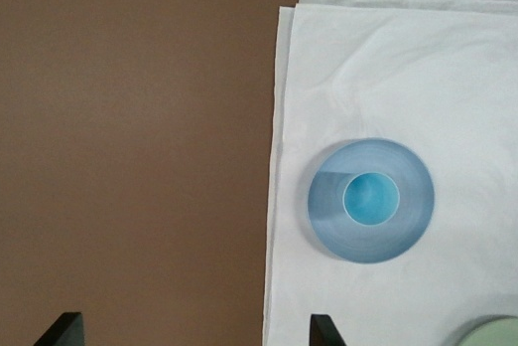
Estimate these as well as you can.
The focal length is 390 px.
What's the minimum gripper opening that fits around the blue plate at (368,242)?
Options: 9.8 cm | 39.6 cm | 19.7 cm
19.7 cm
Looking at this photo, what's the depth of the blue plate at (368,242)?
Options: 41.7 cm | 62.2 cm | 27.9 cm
62.2 cm
